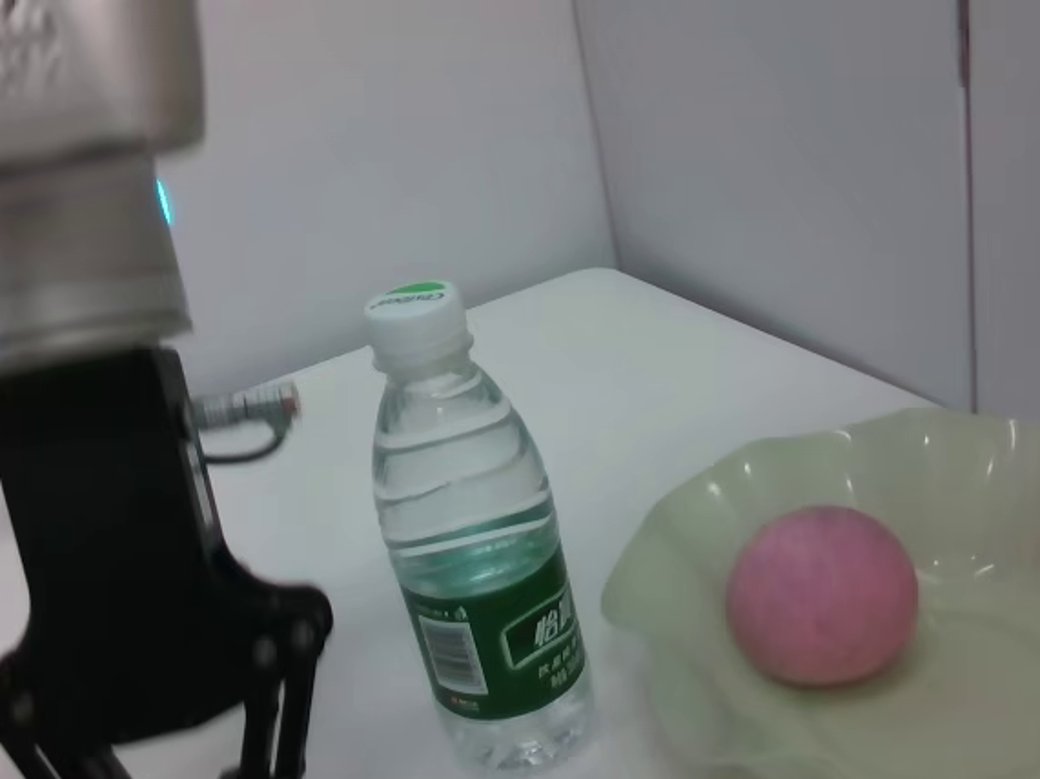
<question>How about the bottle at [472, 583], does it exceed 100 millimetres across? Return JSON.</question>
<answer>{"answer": false}</answer>
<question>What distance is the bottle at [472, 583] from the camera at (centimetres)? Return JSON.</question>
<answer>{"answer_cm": 36.5}</answer>
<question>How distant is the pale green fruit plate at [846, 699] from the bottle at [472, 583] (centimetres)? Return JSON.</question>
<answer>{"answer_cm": 14.6}</answer>
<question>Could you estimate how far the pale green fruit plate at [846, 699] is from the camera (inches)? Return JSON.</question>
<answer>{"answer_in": 15.8}</answer>
